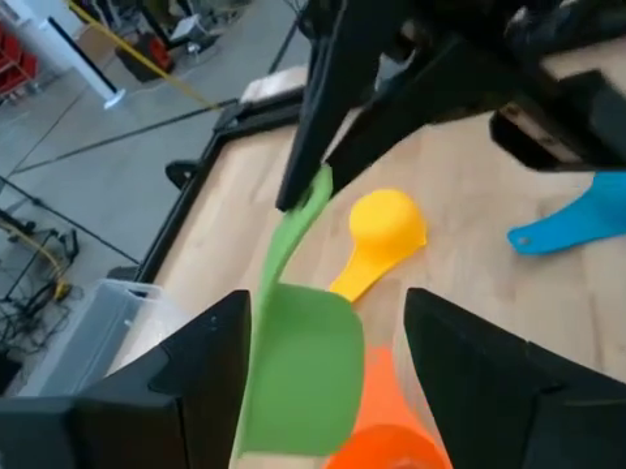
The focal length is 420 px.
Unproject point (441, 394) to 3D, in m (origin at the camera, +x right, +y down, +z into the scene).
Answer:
(0.026, 0.033, 0.087)

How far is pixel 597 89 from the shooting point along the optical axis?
5.84 inches

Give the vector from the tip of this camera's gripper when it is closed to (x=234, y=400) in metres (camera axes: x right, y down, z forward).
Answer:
(-0.020, 0.013, -0.026)

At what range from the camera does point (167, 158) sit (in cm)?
290.6

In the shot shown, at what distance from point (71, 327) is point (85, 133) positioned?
14.379 feet

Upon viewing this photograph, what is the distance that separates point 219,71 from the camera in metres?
3.48

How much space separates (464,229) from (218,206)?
35.7 cm

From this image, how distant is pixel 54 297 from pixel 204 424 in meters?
2.78

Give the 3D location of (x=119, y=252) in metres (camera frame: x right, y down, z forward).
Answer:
(-1.120, 0.102, 2.377)

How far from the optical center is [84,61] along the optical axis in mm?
4046

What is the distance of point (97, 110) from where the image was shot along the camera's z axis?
4.53 meters

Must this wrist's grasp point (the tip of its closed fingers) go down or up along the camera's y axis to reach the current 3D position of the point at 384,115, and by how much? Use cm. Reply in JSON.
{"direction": "up", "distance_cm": 6.0}

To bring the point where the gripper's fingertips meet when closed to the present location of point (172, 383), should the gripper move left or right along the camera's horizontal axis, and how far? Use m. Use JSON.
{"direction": "left", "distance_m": 0.024}

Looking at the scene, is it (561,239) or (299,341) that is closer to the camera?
(299,341)

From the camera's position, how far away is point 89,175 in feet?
11.26

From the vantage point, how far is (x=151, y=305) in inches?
20.16

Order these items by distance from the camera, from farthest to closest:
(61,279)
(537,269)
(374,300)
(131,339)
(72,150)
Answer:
(72,150) > (61,279) > (131,339) > (374,300) > (537,269)

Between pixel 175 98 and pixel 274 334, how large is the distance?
3800mm

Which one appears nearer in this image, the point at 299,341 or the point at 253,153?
the point at 299,341

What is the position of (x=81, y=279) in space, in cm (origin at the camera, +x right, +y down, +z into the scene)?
(-136.0, 26.4, 239.8)

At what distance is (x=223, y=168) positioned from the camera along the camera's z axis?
67.6 cm

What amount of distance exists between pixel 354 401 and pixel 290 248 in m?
0.07

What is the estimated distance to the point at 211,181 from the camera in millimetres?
667

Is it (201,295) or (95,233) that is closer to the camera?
(201,295)

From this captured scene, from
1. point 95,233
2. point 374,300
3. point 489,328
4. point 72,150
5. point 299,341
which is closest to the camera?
point 489,328

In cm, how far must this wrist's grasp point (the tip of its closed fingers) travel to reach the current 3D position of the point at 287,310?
6.3

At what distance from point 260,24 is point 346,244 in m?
3.82
